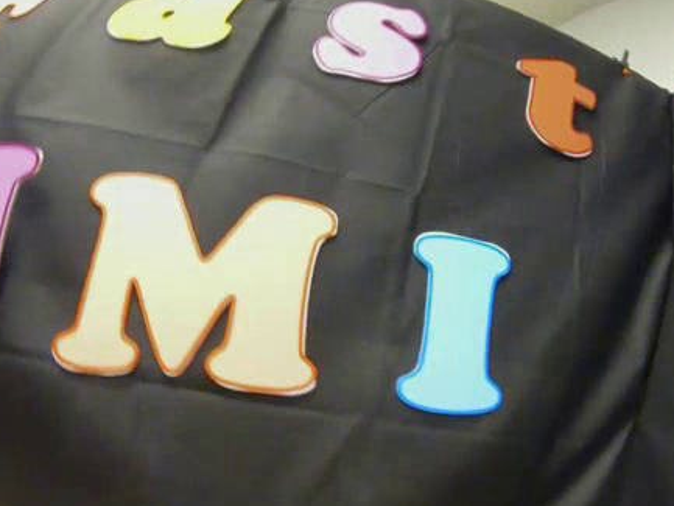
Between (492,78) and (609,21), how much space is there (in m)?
0.921

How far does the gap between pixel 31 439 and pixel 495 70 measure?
0.882m

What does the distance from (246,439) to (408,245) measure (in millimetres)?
336

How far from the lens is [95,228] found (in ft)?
1.747

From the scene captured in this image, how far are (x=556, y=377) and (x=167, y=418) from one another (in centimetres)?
53.9

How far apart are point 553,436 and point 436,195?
448 mm

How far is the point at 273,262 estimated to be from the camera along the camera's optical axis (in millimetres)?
575

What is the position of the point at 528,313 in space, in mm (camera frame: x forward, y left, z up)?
(663, -271, -90)

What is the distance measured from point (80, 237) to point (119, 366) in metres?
0.175

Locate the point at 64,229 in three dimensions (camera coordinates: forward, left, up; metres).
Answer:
(0.522, 0.317, 0.051)

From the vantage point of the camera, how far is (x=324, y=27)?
0.710m

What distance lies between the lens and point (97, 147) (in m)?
0.562

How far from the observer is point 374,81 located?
0.691 meters

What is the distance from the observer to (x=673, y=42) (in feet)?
3.170

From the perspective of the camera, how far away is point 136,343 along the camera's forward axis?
51.0 centimetres

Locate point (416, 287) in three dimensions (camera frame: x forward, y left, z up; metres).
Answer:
(0.622, -0.100, -0.048)

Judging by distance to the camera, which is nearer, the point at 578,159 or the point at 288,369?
the point at 288,369

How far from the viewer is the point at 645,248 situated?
0.756 meters

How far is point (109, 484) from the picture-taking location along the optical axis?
477mm
